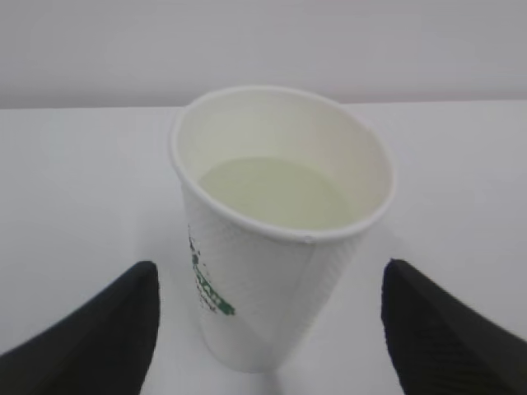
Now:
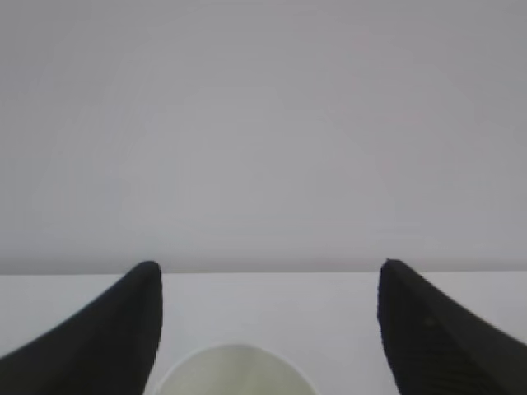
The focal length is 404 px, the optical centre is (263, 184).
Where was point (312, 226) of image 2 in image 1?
[338, 53]
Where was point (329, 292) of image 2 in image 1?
[360, 121]
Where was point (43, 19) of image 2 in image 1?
out of view
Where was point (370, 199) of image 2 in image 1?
[403, 15]
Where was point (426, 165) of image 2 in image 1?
out of view
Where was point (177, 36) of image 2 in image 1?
out of view
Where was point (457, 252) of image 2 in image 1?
[496, 81]
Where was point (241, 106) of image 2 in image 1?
out of view
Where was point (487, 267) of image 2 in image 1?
[526, 98]
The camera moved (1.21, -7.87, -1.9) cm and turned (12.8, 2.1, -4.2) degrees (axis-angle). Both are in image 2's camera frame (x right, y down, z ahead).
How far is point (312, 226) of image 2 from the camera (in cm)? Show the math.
In image 1: (338, 53)
Lens distortion: small
With the camera's turn undone = (338, 53) rotated by (-12.8, -2.1, 4.2) degrees = (326, 153)
Parallax in y = 153 − 226 = -73 px
Pixels from centre = 153 − 184 = -31 px
Depth = (focal length × move down − pixels from centre × move ahead) / parallax = (404 × (-7.87) − (-31) × (-1.9)) / (-73) = (-3179.48 − 58.9) / (-73) = -3238.38 / (-73) = 44.4 cm
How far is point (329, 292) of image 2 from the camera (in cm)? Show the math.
In image 1: (360, 121)
Lens distortion: small
With the camera's turn undone = (360, 121) rotated by (-12.8, -2.1, 4.2) degrees = (345, 218)
Parallax in y = 218 − 292 = -74 px
Pixels from centre = 218 − 184 = 34 px
Depth = (focal length × move down − pixels from centre × move ahead) / parallax = (404 × (-7.87) − 34 × (-1.9)) / (-74) = (-3179.48 − (-64.6)) / (-74) = -3114.88 / (-74) = 42.1 cm
